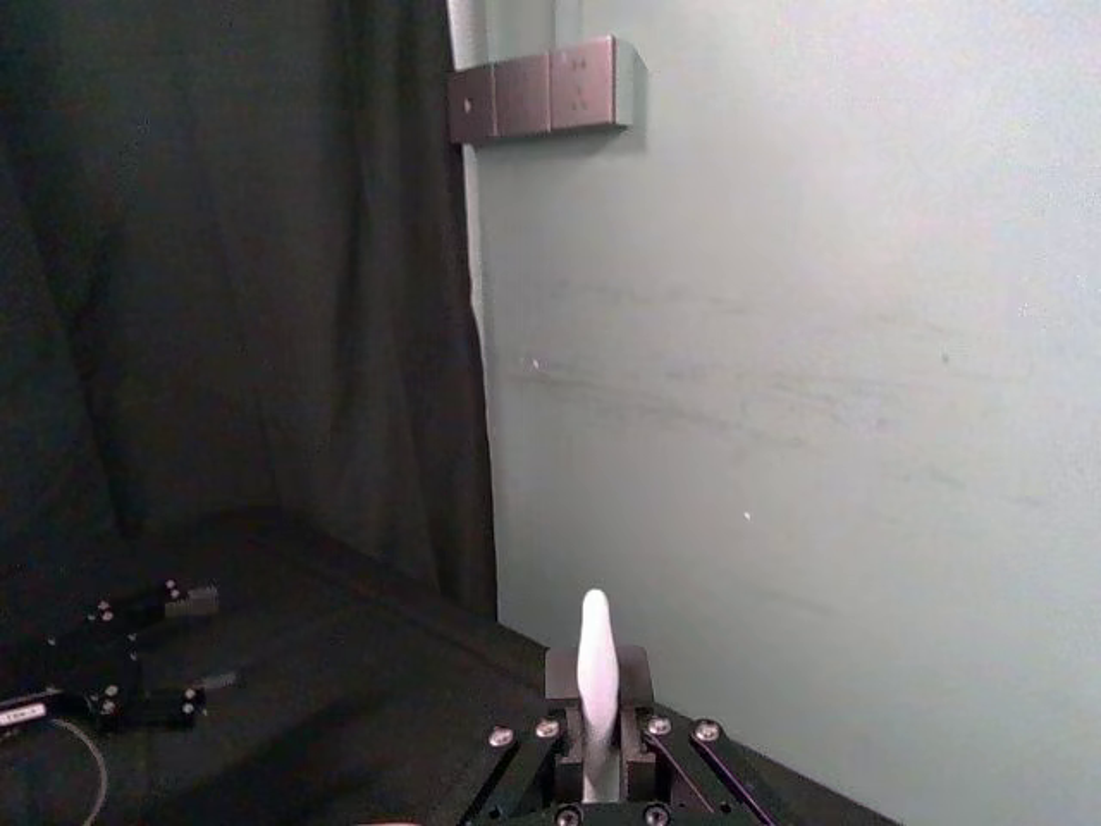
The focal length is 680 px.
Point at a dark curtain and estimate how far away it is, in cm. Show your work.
Pixel: (226, 295)
Endpoints: (61, 326), (469, 288)
Size in pixels = sqrt((469 - 61)^2 + (326 - 288)^2) = 410 px
Real size: about 49.1 cm
Distance from the camera = focal length * real size / size in pixels = 680 * 49.1 / 410 = 81.4 cm
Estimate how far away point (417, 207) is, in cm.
92.5
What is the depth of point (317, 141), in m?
0.853
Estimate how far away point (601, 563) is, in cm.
96.8
